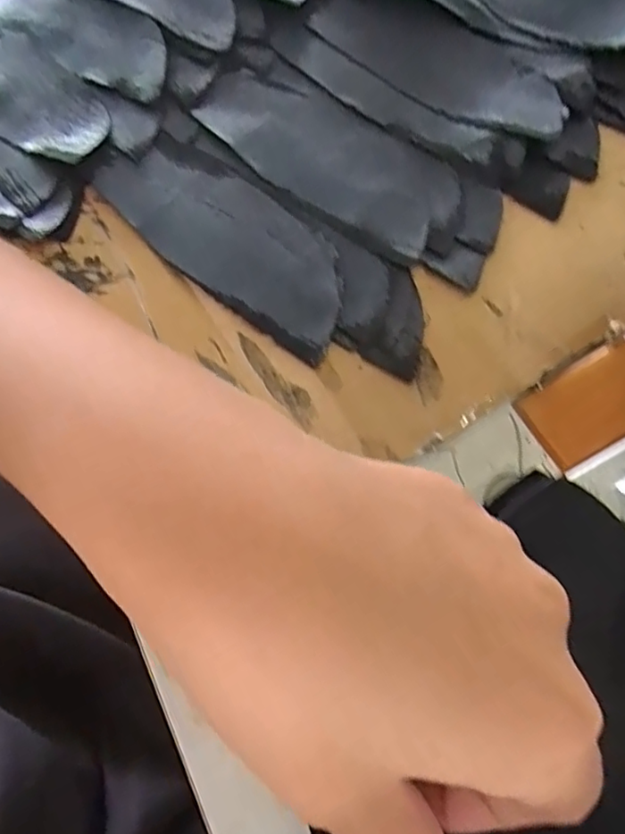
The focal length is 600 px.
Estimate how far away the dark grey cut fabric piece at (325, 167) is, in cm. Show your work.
Edge pixels: (208, 95), (427, 232)
Actual size ≈ 11.1 cm
Size in the image = sqrt((427 - 208)^2 + (232 - 95)^2) = 258 px
Distance = focal length * actual size / size in the image = 600 * 11.1 / 258 = 25.8 cm
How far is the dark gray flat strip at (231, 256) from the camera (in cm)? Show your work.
Edge pixels: (99, 167), (331, 338)
Actual size ≈ 11.6 cm
Size in the image = sqrt((331 - 99)^2 + (338 - 167)^2) = 288 px
Distance = focal length * actual size / size in the image = 600 * 11.6 / 288 = 24.2 cm
